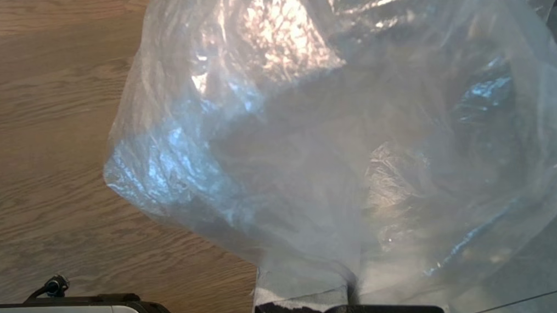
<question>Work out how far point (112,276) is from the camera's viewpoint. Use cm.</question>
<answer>69.9 centimetres.</answer>
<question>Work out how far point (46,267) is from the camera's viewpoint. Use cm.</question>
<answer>71.6 centimetres.</answer>
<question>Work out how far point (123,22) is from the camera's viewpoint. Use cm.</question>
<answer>91.6 centimetres.</answer>
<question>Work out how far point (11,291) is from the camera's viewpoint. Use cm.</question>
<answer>70.8 centimetres.</answer>
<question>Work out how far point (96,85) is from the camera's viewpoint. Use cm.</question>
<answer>85.7 centimetres.</answer>
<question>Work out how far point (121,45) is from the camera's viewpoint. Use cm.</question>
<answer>89.1 centimetres.</answer>
